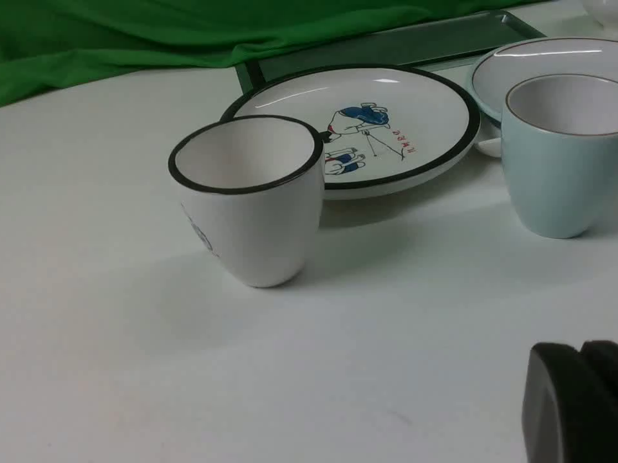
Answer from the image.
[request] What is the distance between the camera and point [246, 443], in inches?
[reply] ~9.9 inches
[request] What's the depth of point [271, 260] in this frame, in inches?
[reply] ~11.8 inches
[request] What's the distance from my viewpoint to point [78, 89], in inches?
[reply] ~22.7 inches
